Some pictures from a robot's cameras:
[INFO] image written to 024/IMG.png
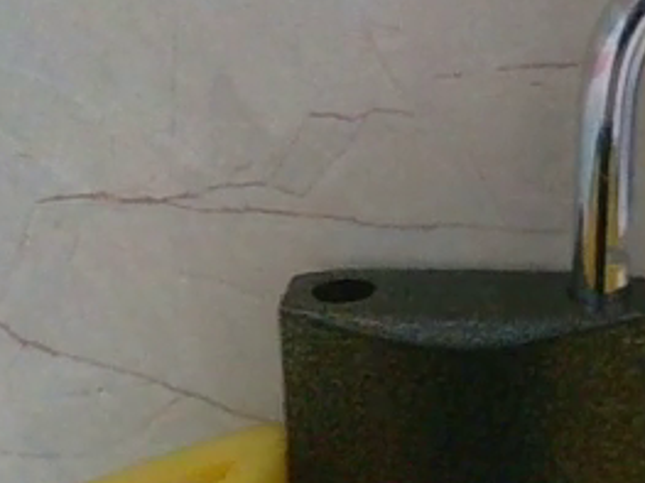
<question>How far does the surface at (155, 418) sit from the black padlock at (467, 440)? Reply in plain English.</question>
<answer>~1.4 inches</answer>
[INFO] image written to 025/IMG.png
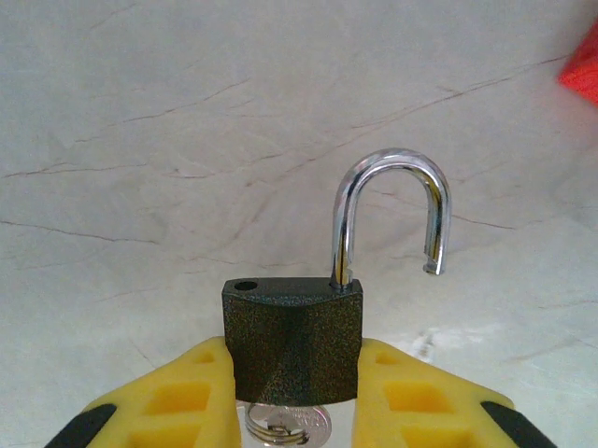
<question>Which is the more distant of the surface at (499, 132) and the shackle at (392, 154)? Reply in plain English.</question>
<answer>The surface at (499, 132) lies farther out.</answer>
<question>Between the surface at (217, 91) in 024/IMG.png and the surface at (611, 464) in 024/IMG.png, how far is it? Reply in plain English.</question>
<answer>About 1.9 inches apart.</answer>
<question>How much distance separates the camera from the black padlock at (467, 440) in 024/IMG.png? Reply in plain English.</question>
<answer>Around 3.2 inches.</answer>
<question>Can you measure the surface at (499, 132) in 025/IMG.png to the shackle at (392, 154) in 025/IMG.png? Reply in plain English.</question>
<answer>Straight line: 2.7 inches.</answer>
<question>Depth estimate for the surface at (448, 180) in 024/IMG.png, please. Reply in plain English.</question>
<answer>3.4 inches.</answer>
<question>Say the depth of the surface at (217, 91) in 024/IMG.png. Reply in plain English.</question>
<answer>3.5 inches.</answer>
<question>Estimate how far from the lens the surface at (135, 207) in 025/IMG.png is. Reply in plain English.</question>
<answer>Depth: 5.0 inches.</answer>
